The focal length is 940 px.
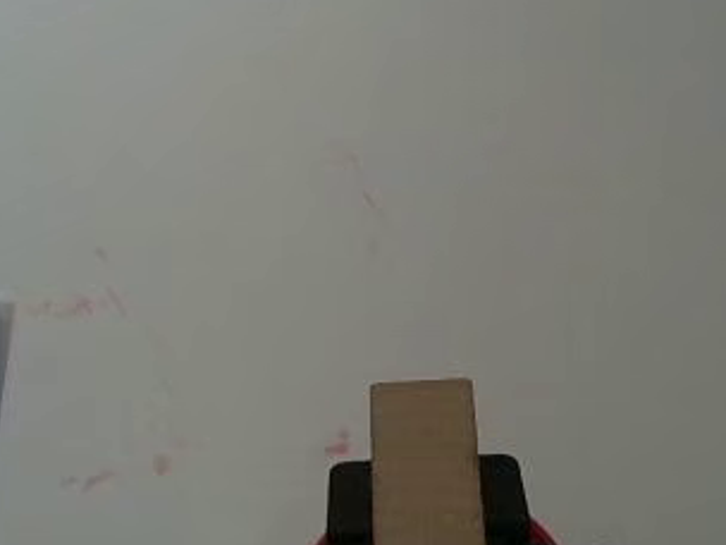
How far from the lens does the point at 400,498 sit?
158 millimetres

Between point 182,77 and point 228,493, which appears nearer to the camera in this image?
point 228,493

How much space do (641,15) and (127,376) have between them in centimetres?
19.8

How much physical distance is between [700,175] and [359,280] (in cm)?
10.8

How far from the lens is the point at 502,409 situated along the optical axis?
24.6 cm

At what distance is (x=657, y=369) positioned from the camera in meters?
0.251

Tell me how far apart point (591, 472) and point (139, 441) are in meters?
0.114

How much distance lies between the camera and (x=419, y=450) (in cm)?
16.2

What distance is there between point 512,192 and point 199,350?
10.0 cm

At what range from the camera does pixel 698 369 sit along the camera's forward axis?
25.1 cm

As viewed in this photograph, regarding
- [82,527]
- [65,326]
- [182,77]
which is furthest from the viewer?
[182,77]

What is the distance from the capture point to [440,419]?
0.540ft

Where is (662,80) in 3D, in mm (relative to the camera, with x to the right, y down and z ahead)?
(95, -61, 294)

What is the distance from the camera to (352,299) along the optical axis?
25.9 centimetres

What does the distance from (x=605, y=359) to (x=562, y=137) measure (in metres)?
0.072

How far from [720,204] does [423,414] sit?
0.151 metres

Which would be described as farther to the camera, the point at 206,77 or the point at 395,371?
the point at 206,77

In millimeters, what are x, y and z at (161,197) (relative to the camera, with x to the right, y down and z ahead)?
(-58, -22, 272)

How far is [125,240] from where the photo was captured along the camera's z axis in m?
0.266

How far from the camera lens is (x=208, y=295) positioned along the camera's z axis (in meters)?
0.259

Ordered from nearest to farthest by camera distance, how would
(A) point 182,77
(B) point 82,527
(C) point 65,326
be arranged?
(B) point 82,527
(C) point 65,326
(A) point 182,77

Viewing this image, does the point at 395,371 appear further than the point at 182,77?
No

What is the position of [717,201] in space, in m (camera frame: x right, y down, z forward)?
(0.105, -0.021, 0.275)
